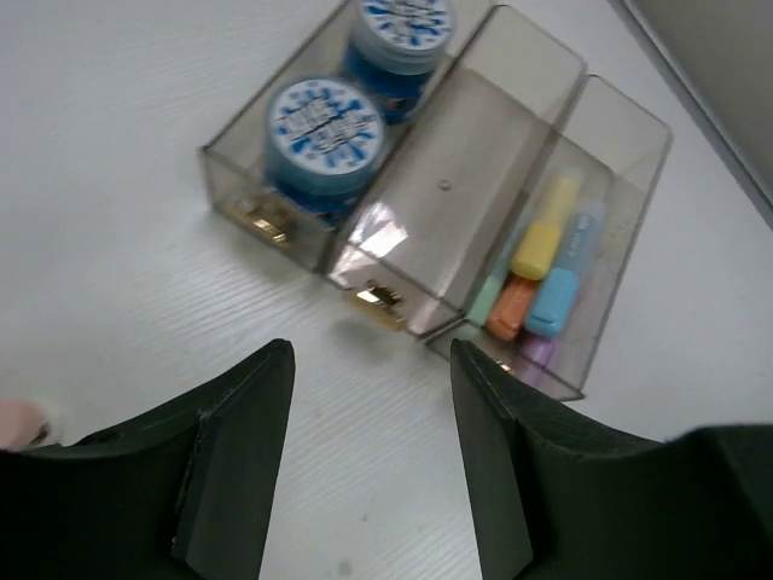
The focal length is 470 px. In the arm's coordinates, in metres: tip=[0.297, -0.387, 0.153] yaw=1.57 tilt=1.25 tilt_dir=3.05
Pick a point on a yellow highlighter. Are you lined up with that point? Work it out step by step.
Yellow highlighter: pixel (533, 259)
Spot straight below the gripper: (314, 403)
Offset right in the image ~ 0.131 m
Offset up in the image ~ 0.091 m
Image right, in the arm's axes = (cos(yaw), sin(yaw)) = (cos(1.57), sin(1.57)) = (0.001, 1.000)
Image up, in the arm's axes = (-sin(yaw), cos(yaw)) = (-1.000, 0.001)
Move = offset right * image right + offset up * image up = 0.131 * (0.001, 1.000) + 0.091 * (-1.000, 0.001) = (-0.091, 0.131) m
Goal = tip + move = (0.297, -0.387) + (-0.091, 0.131) = (0.206, -0.256) m
Length of the move = sqrt((-0.091)**2 + 0.131**2) = 0.160 m
Lined up (within 0.02 m)? 0.160 >= 0.02, so no
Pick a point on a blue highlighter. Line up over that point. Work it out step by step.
Blue highlighter: pixel (548, 314)
Spot straight below the gripper: (314, 403)
Offset right in the image ~ 0.137 m
Offset up in the image ~ 0.053 m
Image right, in the arm's axes = (cos(yaw), sin(yaw)) = (cos(1.57), sin(1.57)) = (0.001, 1.000)
Image up, in the arm's axes = (-sin(yaw), cos(yaw)) = (-1.000, 0.001)
Move = offset right * image right + offset up * image up = 0.137 * (0.001, 1.000) + 0.053 * (-1.000, 0.001) = (-0.053, 0.137) m
Goal = tip + move = (0.297, -0.387) + (-0.053, 0.137) = (0.244, -0.250) m
Length of the move = sqrt((-0.053)**2 + 0.137**2) = 0.147 m
Already lined up (within 0.02 m)? 0.147 >= 0.02, so no
